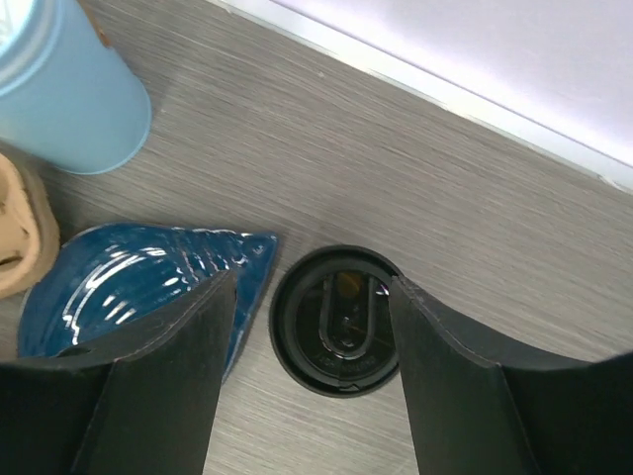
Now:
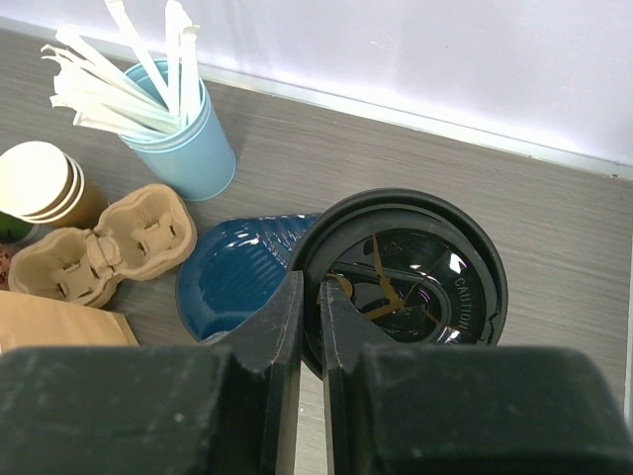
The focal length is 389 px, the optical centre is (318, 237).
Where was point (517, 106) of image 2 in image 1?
[617, 102]
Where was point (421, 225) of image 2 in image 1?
moved
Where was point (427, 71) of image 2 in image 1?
[490, 16]
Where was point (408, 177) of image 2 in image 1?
[420, 186]
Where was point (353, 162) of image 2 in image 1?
[339, 148]
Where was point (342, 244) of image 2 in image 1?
moved
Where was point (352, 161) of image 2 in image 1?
[338, 146]
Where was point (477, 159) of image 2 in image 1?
[527, 173]
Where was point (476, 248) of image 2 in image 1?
moved
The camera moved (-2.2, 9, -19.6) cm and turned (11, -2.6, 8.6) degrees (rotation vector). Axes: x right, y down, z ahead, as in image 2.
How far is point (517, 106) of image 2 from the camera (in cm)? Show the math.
In image 1: (617, 102)
Lens distortion: small
With the camera's turn undone = (617, 102) rotated by (-11, 2.6, -8.6) degrees = (610, 135)
Shift in x = 610 - 517 = 93 px
Pixels from centre = 610 - 318 = 292 px
Depth = (focal length * move right - pixels from centre * move ahead) / shift = (389 * (-2.2) - 292 * (-19.6)) / 93 = (-855.8 - (-5723.2)) / 93 = 4867.4 / 93 = 52.3 cm
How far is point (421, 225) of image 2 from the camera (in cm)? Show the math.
In image 1: it moved, so can't triangulate
Depth: about 14.6 cm
